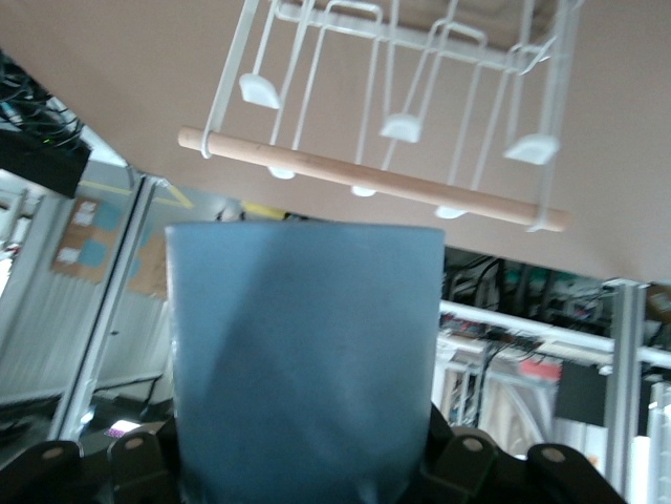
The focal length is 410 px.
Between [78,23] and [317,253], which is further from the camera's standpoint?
[78,23]

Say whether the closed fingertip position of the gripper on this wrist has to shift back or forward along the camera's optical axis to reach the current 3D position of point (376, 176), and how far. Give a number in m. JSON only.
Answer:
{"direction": "forward", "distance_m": 0.091}

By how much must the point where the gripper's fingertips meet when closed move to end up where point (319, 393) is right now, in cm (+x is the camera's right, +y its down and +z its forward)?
(0.6, -3.1, -7.0)

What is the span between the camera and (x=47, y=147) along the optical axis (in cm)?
77.4

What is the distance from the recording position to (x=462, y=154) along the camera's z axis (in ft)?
1.77

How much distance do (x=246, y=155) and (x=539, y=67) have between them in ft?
0.92

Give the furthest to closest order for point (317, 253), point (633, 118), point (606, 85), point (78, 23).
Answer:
1. point (78, 23)
2. point (633, 118)
3. point (606, 85)
4. point (317, 253)

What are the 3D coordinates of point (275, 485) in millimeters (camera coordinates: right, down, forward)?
(-15, 54, 95)

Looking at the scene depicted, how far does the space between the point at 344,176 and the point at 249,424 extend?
0.611 ft

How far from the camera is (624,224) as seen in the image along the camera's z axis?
630 millimetres

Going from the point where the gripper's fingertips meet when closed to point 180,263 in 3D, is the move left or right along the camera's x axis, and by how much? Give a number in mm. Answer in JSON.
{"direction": "left", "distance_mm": 26}

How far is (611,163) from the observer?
47.8 cm

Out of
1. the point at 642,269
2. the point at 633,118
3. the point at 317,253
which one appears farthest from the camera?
the point at 642,269

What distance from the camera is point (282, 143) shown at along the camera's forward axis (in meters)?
0.63

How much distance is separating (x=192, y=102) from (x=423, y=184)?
1.419 feet

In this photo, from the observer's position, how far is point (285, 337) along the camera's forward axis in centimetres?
9.1

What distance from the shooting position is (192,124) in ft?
2.07

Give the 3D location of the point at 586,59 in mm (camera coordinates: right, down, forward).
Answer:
(209, -166, 340)

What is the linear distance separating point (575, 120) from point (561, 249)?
1.478ft

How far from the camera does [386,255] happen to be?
0.10m

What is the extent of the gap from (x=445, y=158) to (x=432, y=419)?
48.7 cm

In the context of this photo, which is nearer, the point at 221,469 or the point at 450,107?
the point at 221,469

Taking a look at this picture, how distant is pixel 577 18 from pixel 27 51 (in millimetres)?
637

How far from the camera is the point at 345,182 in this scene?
0.850 feet

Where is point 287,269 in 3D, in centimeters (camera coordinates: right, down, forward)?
(-1.1, 0.3, 9.0)

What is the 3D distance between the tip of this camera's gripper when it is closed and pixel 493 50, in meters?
0.34

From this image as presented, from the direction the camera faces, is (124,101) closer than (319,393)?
No
